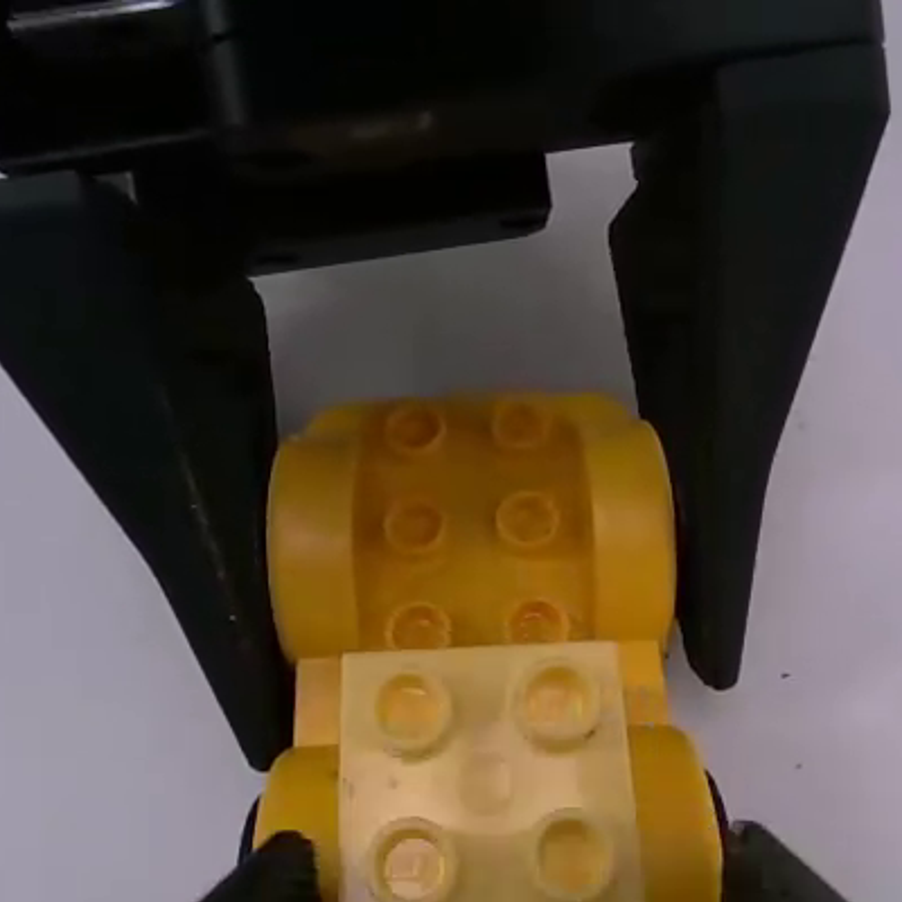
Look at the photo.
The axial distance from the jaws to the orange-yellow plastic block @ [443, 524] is 3.2 cm.
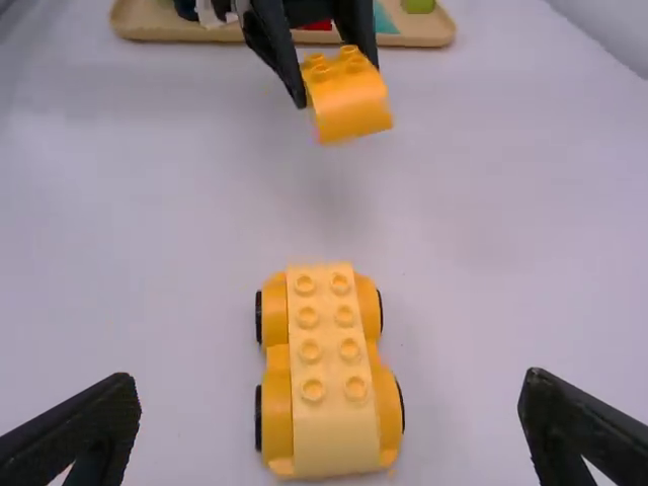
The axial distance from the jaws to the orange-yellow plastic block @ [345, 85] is 11.2 cm.
